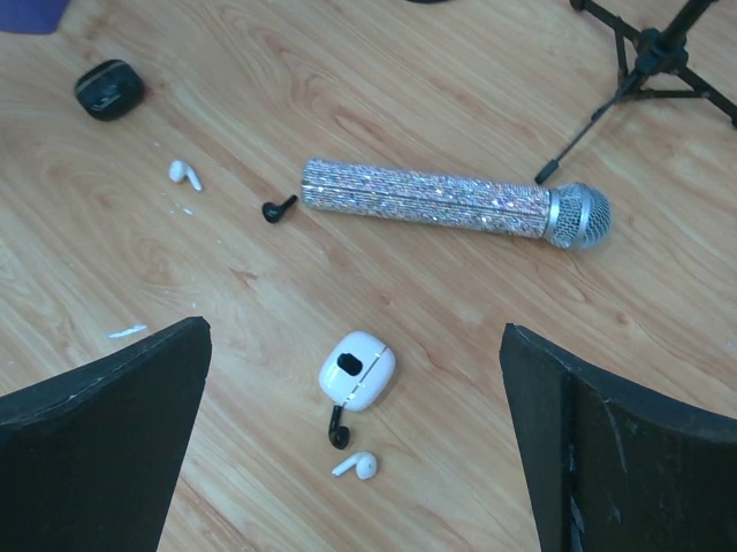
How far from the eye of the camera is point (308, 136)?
0.42 meters

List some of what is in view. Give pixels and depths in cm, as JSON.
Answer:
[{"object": "glitter microphone", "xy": [431, 198], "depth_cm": 36.4}, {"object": "white case", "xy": [356, 370], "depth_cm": 34.6}]

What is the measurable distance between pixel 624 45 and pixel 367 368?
37.1 cm

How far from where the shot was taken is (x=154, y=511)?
11.4cm

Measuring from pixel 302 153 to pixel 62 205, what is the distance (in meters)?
0.20

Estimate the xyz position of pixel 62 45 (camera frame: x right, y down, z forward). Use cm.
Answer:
(-27.9, -21.1, 44.8)

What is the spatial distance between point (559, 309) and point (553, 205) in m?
0.08

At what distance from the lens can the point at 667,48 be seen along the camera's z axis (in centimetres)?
35.7

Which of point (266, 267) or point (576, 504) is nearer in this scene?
point (576, 504)

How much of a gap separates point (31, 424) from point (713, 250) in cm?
46.0

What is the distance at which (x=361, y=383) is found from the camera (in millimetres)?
344

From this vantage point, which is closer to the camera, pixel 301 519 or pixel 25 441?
pixel 25 441

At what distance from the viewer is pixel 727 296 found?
1.255 feet

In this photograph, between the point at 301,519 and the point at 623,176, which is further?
the point at 623,176

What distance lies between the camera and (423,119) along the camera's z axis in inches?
16.73

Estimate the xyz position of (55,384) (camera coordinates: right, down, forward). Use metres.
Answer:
(-0.060, 0.021, 0.094)

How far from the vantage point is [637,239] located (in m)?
0.40

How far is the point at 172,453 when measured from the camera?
12.2cm
